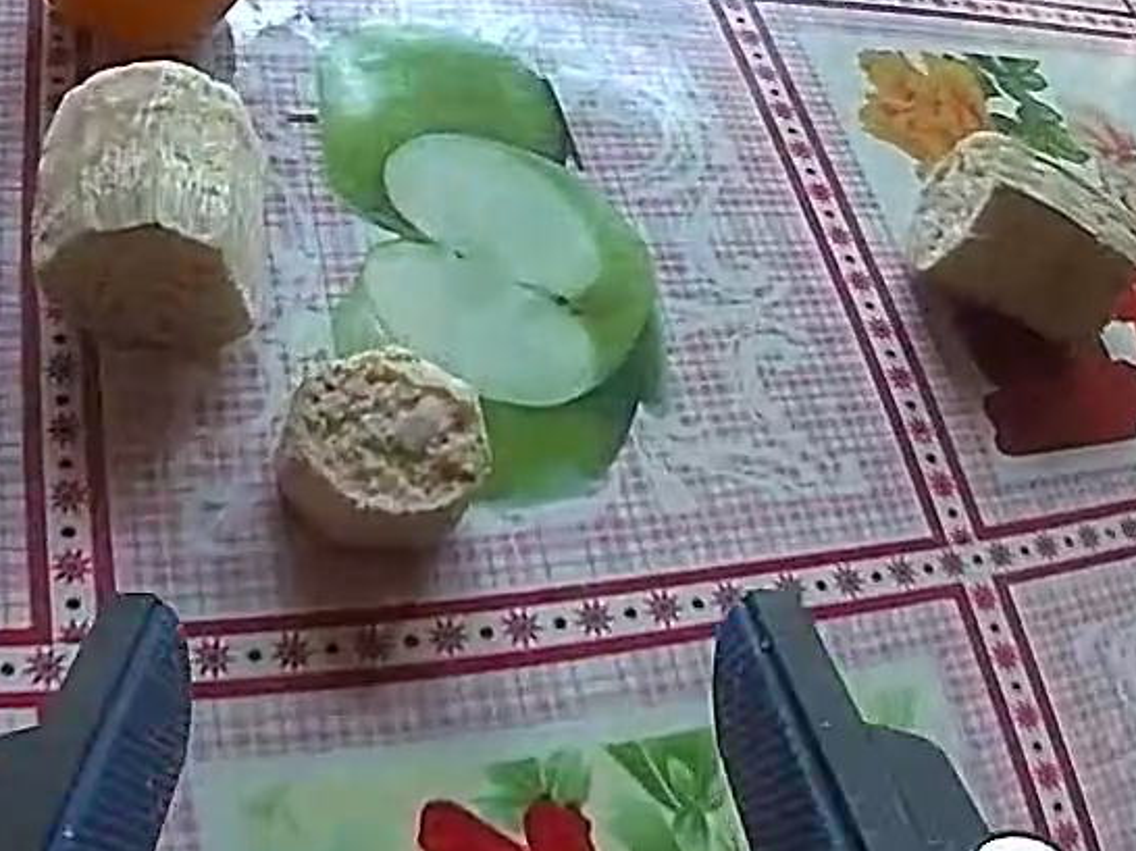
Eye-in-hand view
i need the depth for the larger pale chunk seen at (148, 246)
In camera coordinates, the larger pale chunk seen at (148, 246) has a depth of 149mm.
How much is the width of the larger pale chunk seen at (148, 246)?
A gripper closing on the larger pale chunk seen at (148, 246) needs an opening of about 29mm.
